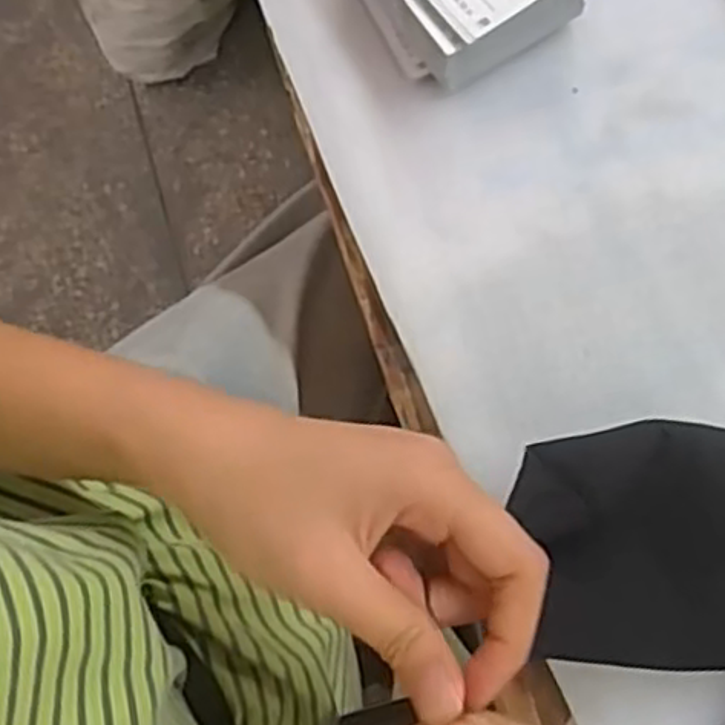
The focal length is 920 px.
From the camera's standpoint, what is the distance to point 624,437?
0.39m

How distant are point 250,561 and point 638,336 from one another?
0.835 ft

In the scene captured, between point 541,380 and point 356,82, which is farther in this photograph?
point 356,82

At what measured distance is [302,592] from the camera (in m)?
0.27

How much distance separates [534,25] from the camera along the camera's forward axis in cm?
48.1

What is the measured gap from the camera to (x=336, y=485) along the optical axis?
27.2 centimetres

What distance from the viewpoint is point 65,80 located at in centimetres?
143.9

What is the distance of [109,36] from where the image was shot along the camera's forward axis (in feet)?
4.35

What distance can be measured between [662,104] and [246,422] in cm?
32.0

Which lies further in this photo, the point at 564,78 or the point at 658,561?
the point at 564,78

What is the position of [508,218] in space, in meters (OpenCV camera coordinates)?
(0.076, -0.076, 0.473)

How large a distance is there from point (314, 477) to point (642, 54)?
0.34 meters

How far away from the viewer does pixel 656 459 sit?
385mm

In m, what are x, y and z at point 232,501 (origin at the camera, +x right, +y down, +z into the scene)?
(-0.037, 0.040, 0.279)

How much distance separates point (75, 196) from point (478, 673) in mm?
1230

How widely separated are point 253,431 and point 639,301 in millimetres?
250

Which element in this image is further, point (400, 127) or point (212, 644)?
point (400, 127)

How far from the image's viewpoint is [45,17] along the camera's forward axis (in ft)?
4.88

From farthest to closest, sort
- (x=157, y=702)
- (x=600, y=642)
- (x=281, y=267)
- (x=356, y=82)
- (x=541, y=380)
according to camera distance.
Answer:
1. (x=281, y=267)
2. (x=356, y=82)
3. (x=541, y=380)
4. (x=600, y=642)
5. (x=157, y=702)

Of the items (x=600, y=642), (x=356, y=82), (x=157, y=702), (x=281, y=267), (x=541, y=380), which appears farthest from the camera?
(x=281, y=267)

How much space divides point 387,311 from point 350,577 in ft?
0.73

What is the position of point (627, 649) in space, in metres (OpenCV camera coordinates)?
(0.105, 0.113, 0.360)

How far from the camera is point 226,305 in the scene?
0.58 m
